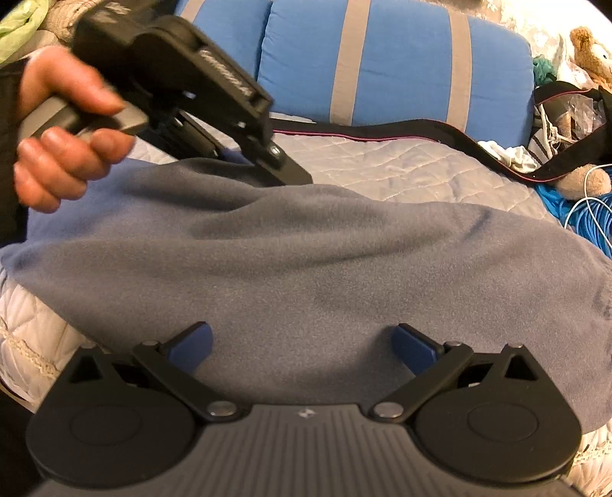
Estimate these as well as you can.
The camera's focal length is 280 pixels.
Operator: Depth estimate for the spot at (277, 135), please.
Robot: About 42.9cm from the camera.
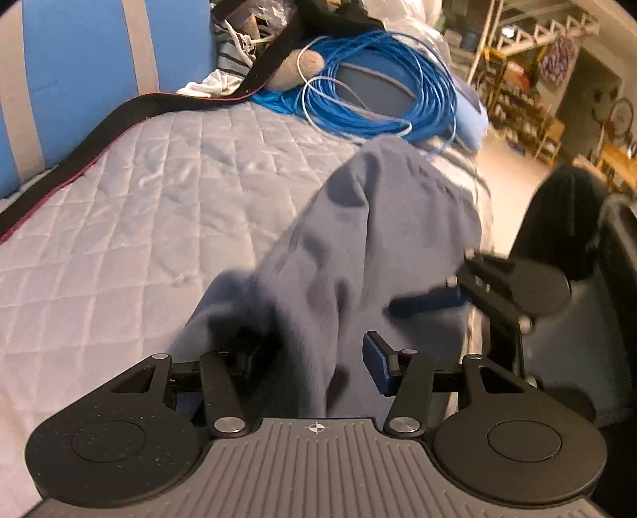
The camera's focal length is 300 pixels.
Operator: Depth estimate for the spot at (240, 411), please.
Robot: About 6.7cm from the camera.
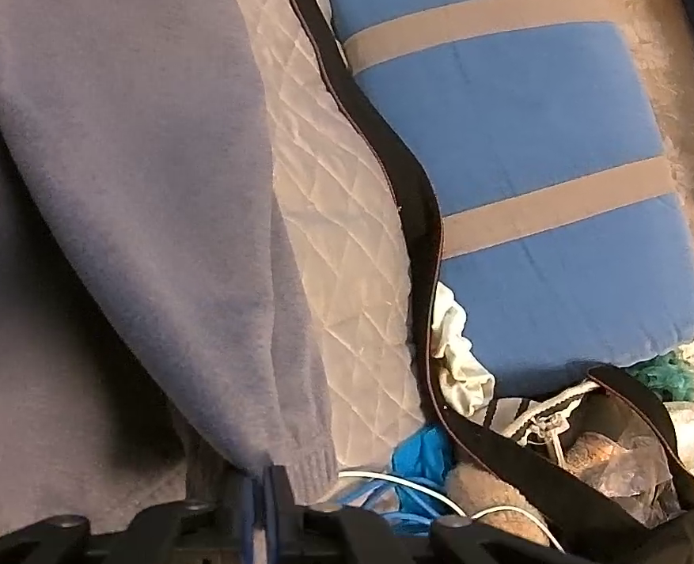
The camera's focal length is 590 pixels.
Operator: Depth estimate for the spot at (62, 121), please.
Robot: About 18.1cm from the camera.
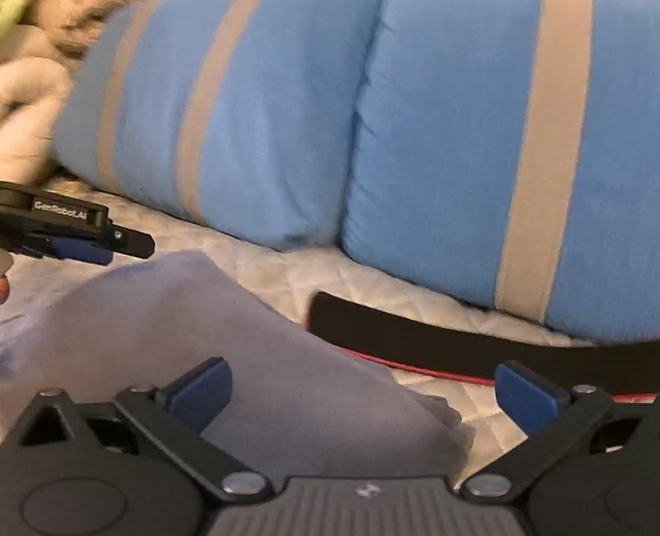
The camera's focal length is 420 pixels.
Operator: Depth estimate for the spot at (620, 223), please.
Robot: About 24.4cm from the camera.
